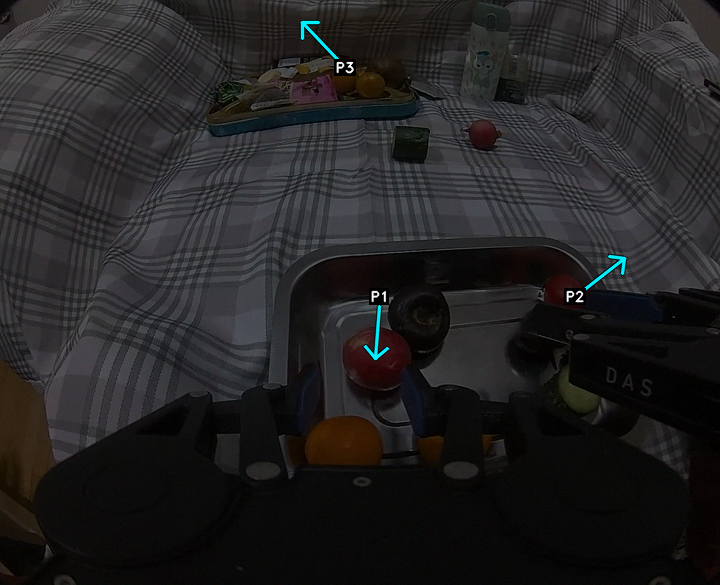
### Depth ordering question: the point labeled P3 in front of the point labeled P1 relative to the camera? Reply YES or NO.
NO

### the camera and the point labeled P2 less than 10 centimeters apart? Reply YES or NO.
NO

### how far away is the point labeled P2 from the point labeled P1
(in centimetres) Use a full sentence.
The distance separating the point labeled P1 and the point labeled P2 is roughly 27.7 centimeters.

